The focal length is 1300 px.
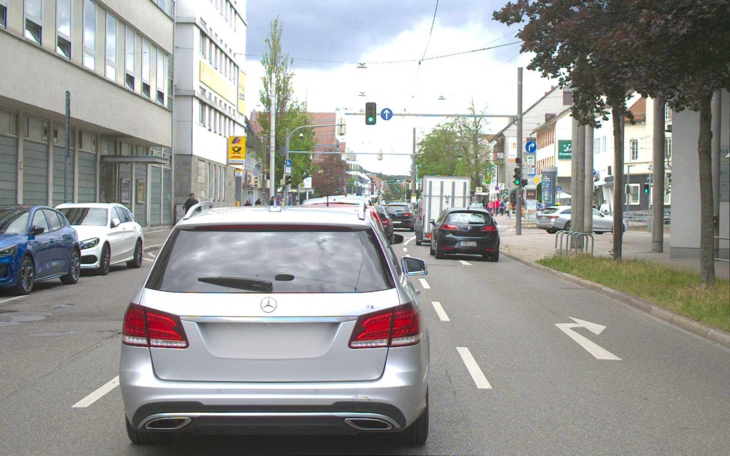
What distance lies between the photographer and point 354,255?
7.47 m

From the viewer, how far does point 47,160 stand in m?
38.2

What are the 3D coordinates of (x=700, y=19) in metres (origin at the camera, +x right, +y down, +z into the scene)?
(5.17, -3.10, 19.93)

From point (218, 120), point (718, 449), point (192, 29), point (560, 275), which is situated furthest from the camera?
point (218, 120)

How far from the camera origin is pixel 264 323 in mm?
6931

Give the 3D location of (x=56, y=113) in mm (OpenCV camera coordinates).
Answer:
(-8730, -3125, 37139)

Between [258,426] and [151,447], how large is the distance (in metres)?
1.26

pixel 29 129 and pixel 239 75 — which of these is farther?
pixel 239 75

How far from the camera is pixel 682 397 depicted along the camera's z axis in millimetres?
10588

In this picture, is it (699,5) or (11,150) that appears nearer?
(699,5)

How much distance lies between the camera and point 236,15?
77196 millimetres

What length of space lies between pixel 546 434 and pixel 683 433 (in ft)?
3.31

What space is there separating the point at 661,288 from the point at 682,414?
11.9m

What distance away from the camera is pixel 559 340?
14792mm

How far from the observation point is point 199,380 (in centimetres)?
695

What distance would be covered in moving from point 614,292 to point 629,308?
113 inches

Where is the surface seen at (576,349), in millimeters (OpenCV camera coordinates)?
(2300, 1346, 14010)

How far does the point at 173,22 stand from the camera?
5390cm

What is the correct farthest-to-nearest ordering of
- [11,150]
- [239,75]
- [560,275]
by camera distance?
[239,75]
[11,150]
[560,275]

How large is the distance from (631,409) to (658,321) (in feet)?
27.1

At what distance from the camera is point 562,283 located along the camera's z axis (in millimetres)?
25742

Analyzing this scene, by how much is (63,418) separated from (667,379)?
18.0 feet

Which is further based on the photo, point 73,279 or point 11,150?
point 11,150
